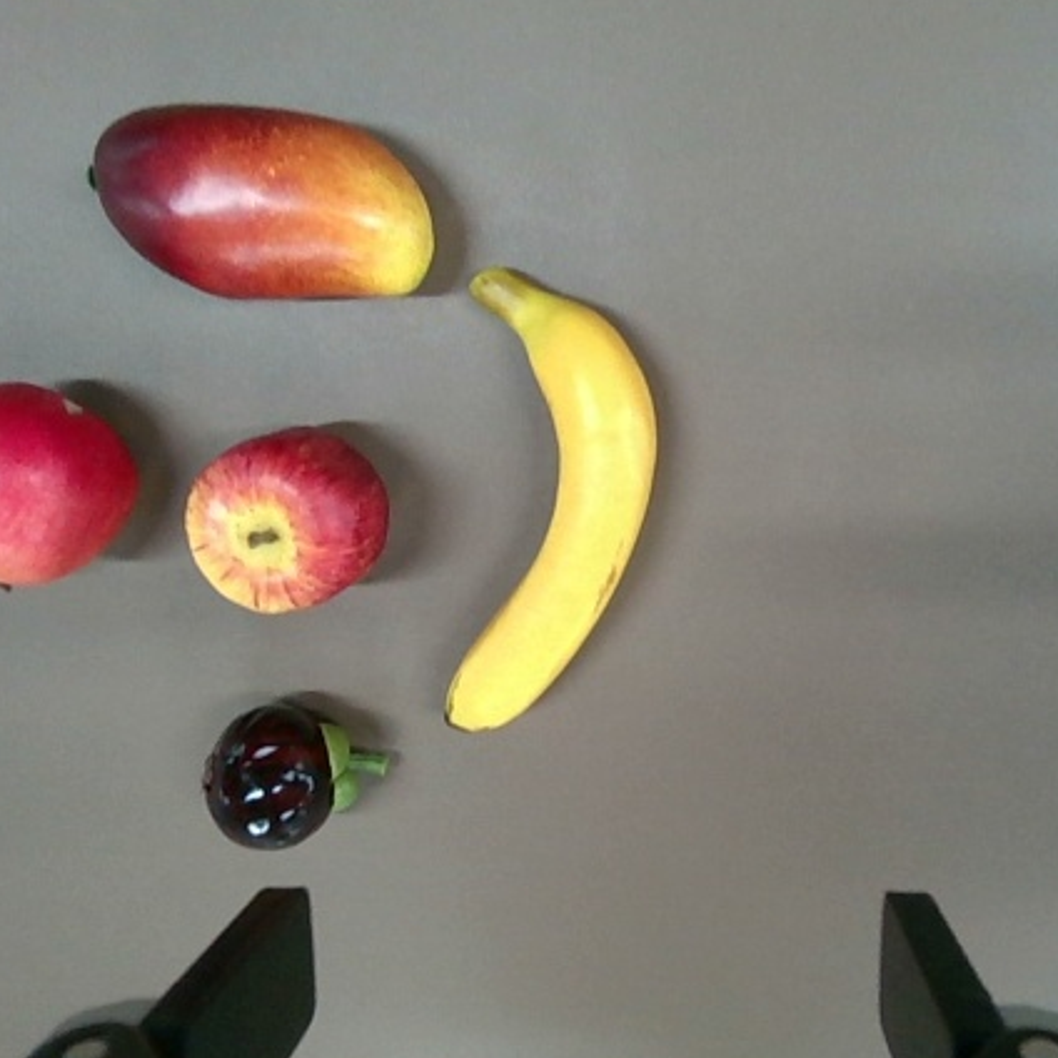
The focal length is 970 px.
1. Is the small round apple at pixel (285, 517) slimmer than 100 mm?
yes
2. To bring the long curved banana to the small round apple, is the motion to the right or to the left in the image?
left
